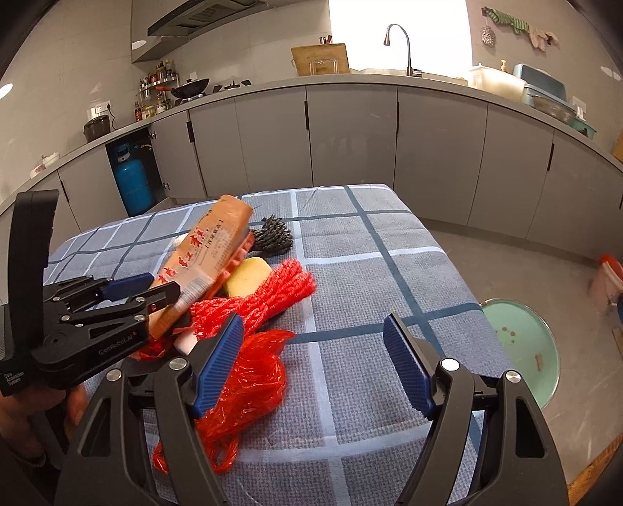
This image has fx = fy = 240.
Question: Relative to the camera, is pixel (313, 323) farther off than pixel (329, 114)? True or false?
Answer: False

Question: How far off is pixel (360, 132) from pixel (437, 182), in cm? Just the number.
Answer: 43.3

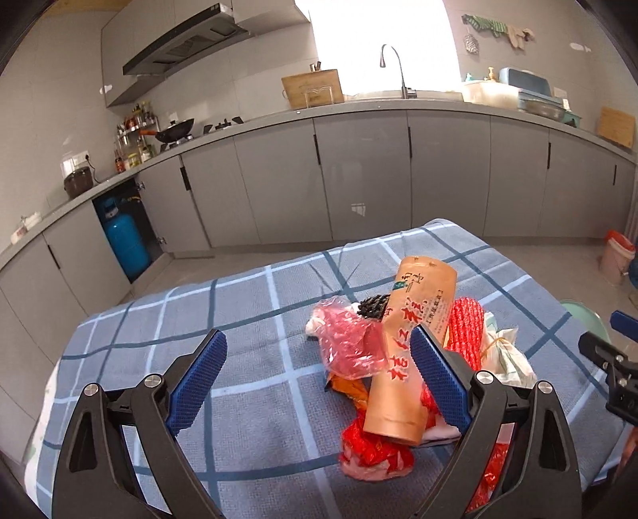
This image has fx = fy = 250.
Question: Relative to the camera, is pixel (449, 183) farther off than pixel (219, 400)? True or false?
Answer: True

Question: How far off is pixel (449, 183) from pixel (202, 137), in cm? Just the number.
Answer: 129.5

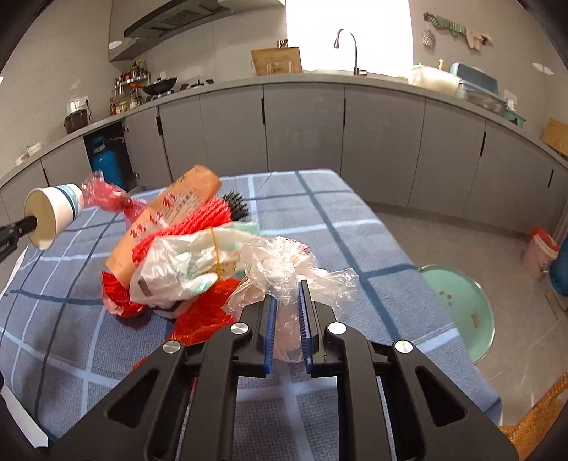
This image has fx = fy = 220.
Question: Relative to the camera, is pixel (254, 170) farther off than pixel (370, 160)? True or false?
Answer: True

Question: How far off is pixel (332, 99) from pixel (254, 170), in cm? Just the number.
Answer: 63.0

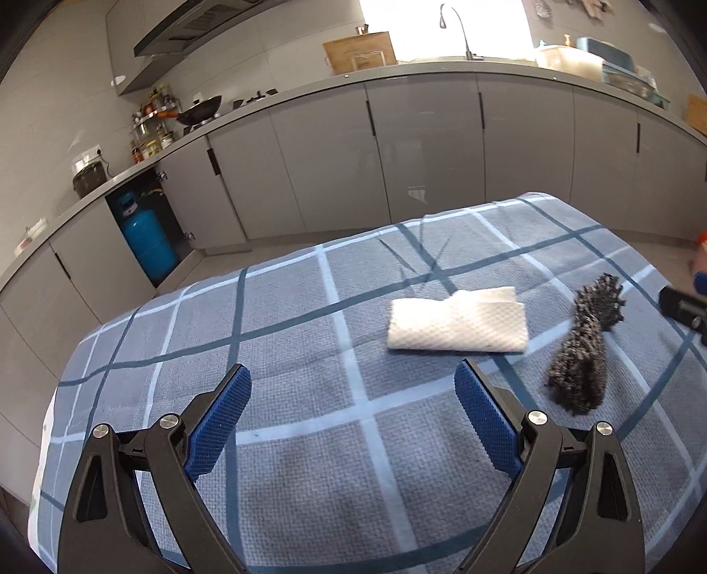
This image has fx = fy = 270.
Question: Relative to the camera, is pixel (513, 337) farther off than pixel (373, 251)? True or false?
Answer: False

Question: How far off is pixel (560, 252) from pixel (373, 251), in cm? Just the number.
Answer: 22.2

